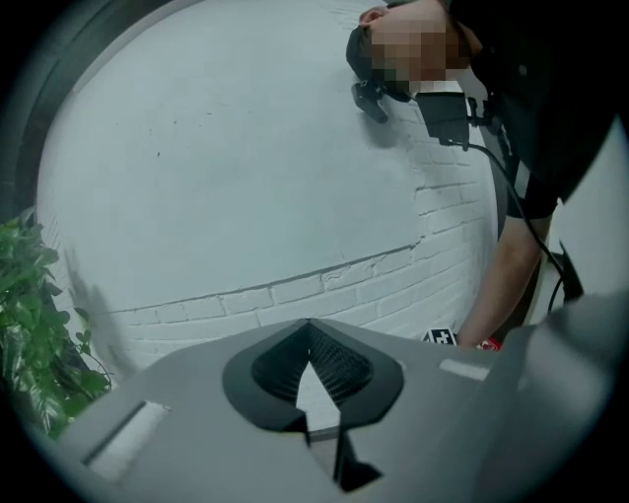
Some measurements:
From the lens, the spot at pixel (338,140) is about 0.268 m away.
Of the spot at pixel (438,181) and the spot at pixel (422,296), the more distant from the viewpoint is the spot at pixel (422,296).
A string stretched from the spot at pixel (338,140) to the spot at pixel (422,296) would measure 0.470 m.
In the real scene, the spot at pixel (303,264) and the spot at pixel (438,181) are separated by 0.426 m, point to point.
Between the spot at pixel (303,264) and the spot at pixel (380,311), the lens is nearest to the spot at pixel (303,264).
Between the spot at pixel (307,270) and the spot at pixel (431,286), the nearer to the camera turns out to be the spot at pixel (307,270).
